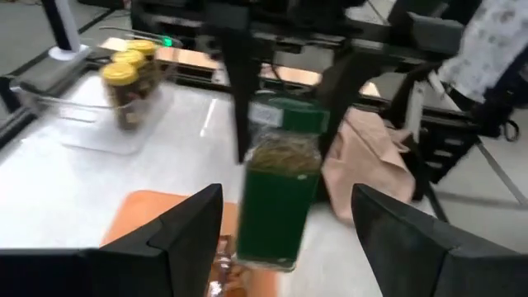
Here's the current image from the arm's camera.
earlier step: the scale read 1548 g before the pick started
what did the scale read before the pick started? 1548 g
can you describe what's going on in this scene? a robot gripper is holding a green bottle-like container upright over a white work surface with an orange mat on it. there's a clear bin with yellow-topped jars off to the left and a pinkish-tan cloth behind on the right. the background is a blurry mix of dark frames and equipment.
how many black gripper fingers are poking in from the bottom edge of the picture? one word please two
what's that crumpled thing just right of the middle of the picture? a pinkish-tan cloth
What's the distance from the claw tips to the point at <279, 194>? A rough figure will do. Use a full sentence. Right now, the point at <279, 194> is 0.03 m from the gripper tips.
